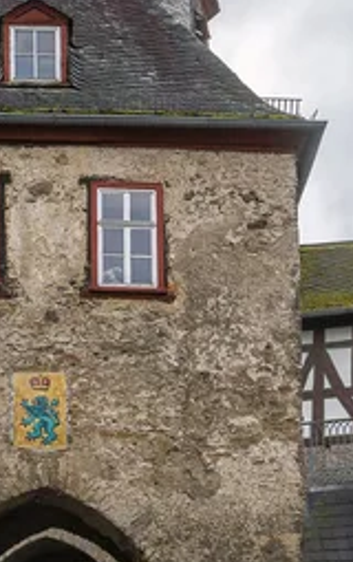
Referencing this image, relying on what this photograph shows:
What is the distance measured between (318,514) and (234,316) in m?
2.33

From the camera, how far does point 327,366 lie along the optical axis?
2548 cm

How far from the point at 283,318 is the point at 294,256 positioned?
74 centimetres

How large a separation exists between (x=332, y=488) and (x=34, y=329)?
3.80 meters

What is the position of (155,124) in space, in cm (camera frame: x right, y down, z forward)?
(-23, -175, 2016)

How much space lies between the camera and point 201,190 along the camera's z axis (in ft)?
66.7

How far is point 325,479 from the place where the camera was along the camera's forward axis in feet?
75.2

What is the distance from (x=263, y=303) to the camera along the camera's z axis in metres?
20.1

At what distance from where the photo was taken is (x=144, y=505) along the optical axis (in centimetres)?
1939

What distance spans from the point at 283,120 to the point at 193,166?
1.15 meters

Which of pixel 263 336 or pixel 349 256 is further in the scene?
pixel 349 256

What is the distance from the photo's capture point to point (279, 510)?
1957 cm

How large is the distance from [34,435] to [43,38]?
5029 millimetres

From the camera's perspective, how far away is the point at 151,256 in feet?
65.7

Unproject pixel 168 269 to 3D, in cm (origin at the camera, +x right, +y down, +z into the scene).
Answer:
(-9, -12, 2006)

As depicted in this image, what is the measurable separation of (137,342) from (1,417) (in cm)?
170

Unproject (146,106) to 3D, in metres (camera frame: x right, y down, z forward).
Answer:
(-0.34, -1.99, 20.66)

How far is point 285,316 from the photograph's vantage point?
65.9 feet

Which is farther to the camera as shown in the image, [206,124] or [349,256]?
[349,256]

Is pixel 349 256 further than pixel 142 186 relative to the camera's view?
Yes

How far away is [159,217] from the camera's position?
66.2 ft
